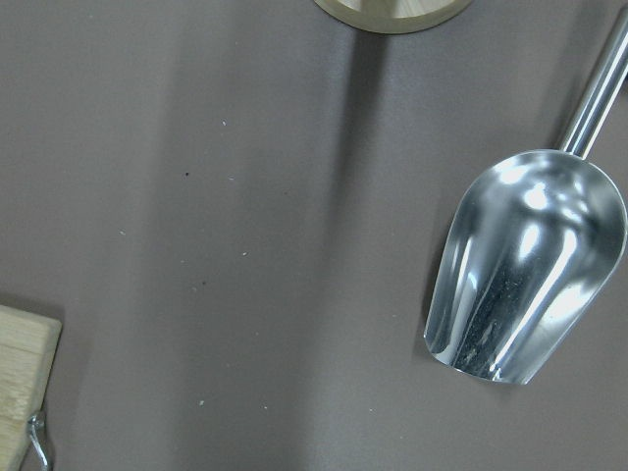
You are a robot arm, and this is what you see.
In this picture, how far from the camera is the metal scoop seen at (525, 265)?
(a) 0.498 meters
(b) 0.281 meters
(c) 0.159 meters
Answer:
(b)
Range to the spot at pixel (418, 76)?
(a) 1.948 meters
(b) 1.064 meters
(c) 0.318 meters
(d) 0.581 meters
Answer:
(c)
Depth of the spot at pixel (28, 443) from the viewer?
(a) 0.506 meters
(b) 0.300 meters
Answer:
(b)
